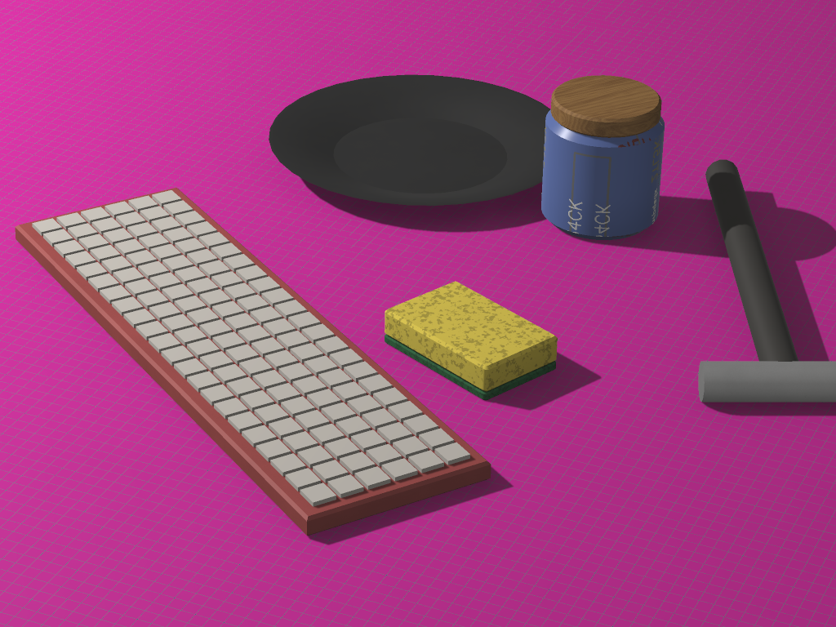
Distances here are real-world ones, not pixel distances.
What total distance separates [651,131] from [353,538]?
0.462 metres

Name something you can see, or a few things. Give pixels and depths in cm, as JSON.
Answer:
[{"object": "sponge", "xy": [470, 340], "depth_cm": 171.5}, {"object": "plate", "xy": [414, 140], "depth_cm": 203.0}]

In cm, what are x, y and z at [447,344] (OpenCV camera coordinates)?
(2.0, 2.1, 170.9)

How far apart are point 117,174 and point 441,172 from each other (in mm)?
246

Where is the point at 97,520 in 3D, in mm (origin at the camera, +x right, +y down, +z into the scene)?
(-193, 125, 1566)

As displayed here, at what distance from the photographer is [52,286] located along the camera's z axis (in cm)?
181.9

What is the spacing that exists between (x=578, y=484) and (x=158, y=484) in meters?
0.259

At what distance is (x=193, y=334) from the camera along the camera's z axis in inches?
68.14

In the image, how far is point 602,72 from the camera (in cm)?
216.1

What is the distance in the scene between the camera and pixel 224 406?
1.651 meters

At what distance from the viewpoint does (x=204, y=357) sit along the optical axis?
1705 mm

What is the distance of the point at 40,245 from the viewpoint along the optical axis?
1842 mm

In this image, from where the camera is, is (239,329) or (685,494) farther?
(239,329)

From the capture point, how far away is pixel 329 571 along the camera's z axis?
1525 millimetres

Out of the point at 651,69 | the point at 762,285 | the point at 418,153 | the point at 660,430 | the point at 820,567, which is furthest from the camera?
the point at 651,69

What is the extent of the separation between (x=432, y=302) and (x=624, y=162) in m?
0.200

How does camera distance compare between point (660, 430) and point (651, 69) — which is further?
point (651, 69)

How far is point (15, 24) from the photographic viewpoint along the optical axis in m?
2.221
